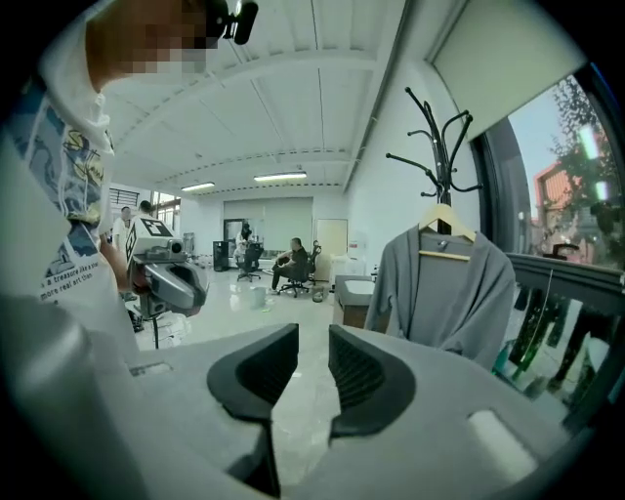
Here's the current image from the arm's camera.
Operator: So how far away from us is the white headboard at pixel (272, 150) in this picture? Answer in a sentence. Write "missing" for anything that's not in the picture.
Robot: missing
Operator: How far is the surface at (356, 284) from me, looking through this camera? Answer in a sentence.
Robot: That's 1.33m.
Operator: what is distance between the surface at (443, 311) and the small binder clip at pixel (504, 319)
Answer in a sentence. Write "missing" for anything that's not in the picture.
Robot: missing
